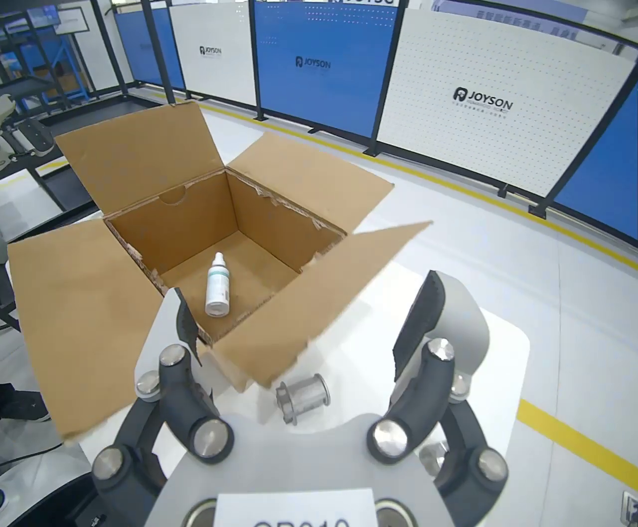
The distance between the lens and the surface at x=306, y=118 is 253 centimetres.
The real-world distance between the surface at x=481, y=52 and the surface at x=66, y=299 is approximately 236 centimetres.
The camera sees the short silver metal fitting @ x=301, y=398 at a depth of 32 centimetres.
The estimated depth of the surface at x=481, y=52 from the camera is 145 centimetres.
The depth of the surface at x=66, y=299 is 24 centimetres.
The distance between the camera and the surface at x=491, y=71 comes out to 148 centimetres.
